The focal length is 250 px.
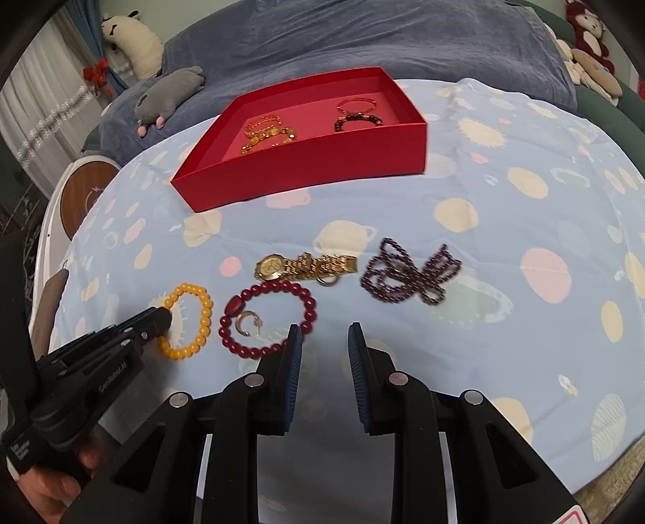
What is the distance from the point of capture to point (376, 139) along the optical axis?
0.561 feet

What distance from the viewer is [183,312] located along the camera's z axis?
177 millimetres

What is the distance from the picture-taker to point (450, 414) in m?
0.066

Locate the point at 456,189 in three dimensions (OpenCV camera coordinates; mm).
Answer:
(110, -68, 179)

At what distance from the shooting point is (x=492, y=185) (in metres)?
0.174

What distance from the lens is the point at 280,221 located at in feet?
0.665

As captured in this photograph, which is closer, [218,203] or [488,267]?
[488,267]

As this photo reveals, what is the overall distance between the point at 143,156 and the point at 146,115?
2.044ft

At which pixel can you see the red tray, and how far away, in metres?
(322, 161), 0.192 metres

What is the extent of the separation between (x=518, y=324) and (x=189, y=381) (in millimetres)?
217

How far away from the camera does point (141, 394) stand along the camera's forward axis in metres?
0.144

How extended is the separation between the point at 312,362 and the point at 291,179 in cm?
15.2

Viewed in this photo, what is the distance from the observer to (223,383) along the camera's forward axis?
0.139 m

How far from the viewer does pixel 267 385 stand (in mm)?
75

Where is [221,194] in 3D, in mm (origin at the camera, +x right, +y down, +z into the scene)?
(-100, -75, 221)

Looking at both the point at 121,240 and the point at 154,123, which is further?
the point at 154,123

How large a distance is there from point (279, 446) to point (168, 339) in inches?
4.78

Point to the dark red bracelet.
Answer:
(269,318)

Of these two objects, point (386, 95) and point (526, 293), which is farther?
point (386, 95)
